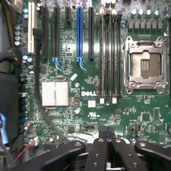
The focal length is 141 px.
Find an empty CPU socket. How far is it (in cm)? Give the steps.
Location: (144, 65)
Opposite edges: (145, 41), (145, 89)
Size in pixels = 89 - 41 = 48 px
Actual size ≈ 8.4 cm
Distance = focal length · actual size / size in pixels = 141 · 8.4 / 48 = 24.7 cm
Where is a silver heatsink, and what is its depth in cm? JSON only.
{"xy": [55, 93], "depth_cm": 24.1}
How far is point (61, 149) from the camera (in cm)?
9.1
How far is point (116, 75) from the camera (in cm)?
24.8
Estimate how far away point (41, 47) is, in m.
0.247
